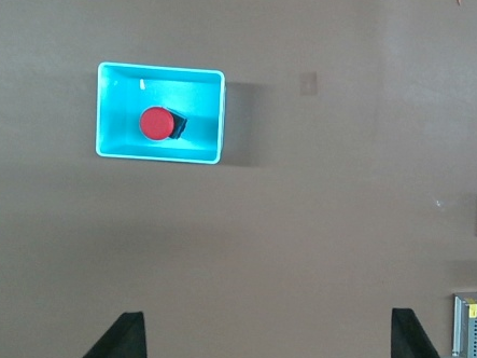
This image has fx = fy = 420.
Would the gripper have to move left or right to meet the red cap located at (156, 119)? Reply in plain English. In this image, the red cap located at (156, 119) sits on the gripper's left.
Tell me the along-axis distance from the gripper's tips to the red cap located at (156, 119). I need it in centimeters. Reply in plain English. The approach-axis offset between the TCP and the red cap located at (156, 119) is 31.9 centimeters.
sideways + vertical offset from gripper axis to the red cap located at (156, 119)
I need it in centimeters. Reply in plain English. The in-plane displacement from the gripper axis to the red cap located at (156, 119) amounts to 15.1 centimeters to the left and 8.4 centimeters up.
